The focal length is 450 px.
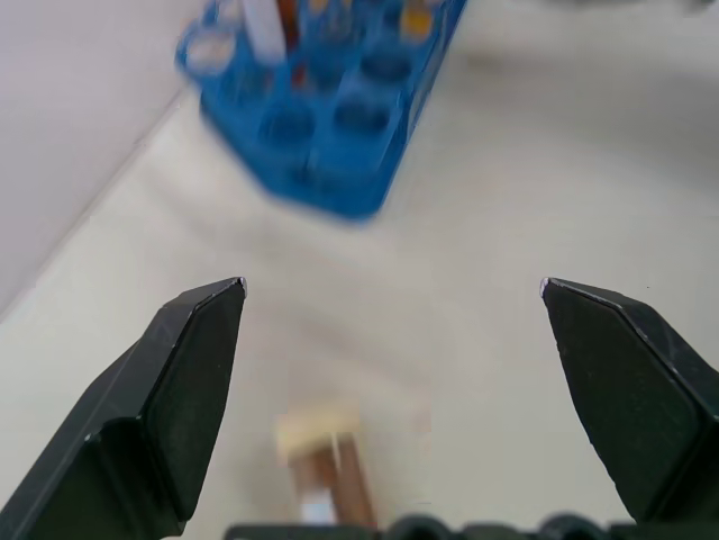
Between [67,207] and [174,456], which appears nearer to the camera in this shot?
[174,456]

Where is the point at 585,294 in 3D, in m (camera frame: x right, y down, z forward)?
(0.045, 0.004, 0.088)

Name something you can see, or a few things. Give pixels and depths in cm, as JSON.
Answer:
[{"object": "cream cap", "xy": [317, 429], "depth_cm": 18.6}]

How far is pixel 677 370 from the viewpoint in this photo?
2.54 inches

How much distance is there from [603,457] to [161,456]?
0.247 ft

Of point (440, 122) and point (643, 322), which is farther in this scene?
point (440, 122)

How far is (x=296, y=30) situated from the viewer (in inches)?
9.45

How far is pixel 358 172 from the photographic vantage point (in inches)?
8.82

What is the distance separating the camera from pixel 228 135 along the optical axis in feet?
0.838

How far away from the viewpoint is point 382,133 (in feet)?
0.766

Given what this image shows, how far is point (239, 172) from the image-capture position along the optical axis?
0.270 m

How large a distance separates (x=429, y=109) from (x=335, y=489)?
0.728 feet

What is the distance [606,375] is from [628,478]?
0.68 inches

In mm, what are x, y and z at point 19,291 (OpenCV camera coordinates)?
(-195, 12, 251)

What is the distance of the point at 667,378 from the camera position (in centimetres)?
6.5

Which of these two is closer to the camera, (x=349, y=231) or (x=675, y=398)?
(x=675, y=398)

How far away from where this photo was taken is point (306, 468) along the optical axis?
0.181 meters

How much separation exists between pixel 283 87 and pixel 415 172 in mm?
90
